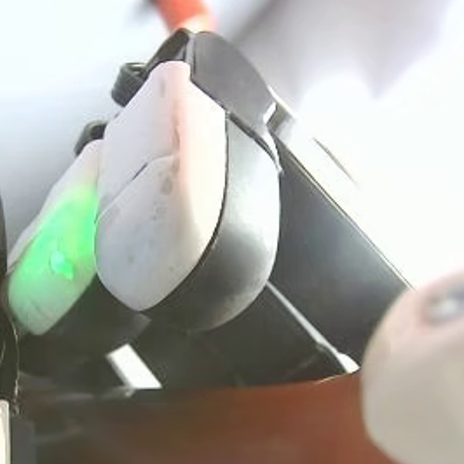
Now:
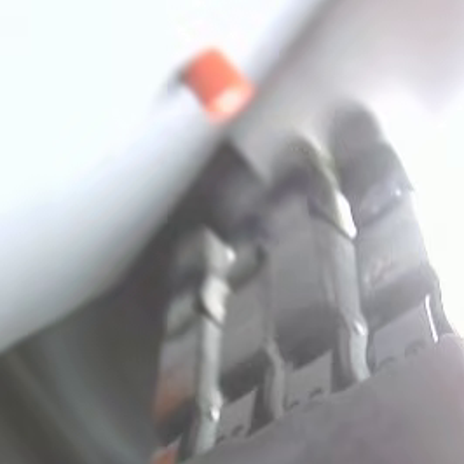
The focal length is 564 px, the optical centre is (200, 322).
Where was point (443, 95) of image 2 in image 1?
[390, 74]
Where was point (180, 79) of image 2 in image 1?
out of view
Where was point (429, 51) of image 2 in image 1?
[383, 29]
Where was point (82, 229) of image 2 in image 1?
[40, 149]
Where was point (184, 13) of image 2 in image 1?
out of view
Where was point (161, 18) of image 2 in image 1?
out of view
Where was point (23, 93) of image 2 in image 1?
out of view
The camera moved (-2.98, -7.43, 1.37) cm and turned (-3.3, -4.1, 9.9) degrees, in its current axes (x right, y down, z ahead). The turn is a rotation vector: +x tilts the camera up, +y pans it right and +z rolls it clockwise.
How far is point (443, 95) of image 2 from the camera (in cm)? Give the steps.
Same point in image 1: (390, 74)
Lens distortion: small
Without the rotation = (390, 74) rotated by (3.3, 4.1, -9.9) degrees = (391, -7)
Parallax in y = -7 - 95 = -102 px
Pixels from centre = -7 - 322 = -329 px
Depth = (focal length · move down - pixels from centre · move ahead) / parallax = (564 · (-7.43) - (-329) · 1.37) / (-102) = (-4190.52 - (-450.73)) / (-102) = -3739.79 / (-102) = 36.7 cm
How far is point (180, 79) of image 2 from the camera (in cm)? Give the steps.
Same point in image 1: out of view, so can't triangulate
Depth ≈ 34.4 cm
